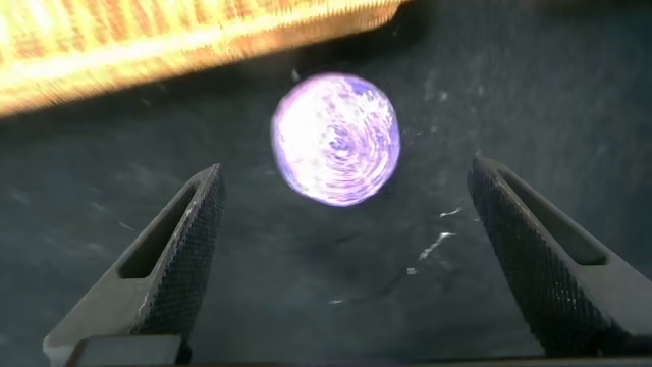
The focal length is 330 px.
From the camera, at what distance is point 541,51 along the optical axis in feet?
0.933

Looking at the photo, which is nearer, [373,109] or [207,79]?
[373,109]

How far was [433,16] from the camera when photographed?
0.266 meters

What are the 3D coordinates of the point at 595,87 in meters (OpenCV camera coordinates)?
(0.252, -0.087, 0.298)

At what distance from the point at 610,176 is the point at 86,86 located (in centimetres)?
46.0

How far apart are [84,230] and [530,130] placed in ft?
1.263

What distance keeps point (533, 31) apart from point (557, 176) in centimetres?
13.4

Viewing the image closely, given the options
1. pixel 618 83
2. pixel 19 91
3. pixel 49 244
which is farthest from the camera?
pixel 618 83

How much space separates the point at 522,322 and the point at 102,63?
414mm

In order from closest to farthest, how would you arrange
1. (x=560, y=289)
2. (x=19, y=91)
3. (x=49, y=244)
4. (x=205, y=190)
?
(x=560, y=289), (x=205, y=190), (x=19, y=91), (x=49, y=244)

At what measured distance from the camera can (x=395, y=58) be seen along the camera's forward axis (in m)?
0.268

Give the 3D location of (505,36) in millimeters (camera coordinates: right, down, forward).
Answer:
(158, -124, 278)

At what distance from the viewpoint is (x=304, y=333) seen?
0.970 ft

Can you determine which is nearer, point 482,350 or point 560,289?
point 560,289

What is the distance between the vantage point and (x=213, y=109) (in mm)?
255

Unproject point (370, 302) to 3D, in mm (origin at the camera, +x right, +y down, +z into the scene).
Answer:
(46, 110, 301)

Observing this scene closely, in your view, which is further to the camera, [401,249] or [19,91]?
[401,249]

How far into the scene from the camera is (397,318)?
30.8cm

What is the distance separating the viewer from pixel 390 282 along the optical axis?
0.301 meters

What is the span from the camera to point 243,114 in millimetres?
259

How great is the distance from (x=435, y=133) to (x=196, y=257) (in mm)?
241

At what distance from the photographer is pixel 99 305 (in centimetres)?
6.9

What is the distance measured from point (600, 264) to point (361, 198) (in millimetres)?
100
